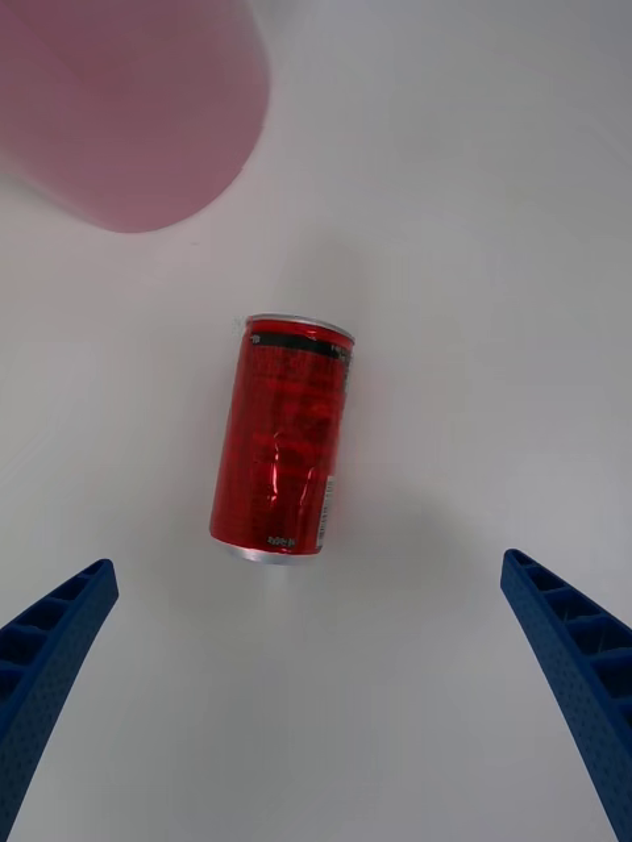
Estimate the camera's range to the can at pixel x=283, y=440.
21.9 cm.

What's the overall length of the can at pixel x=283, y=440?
10.4 cm.

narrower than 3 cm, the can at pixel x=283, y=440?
No.

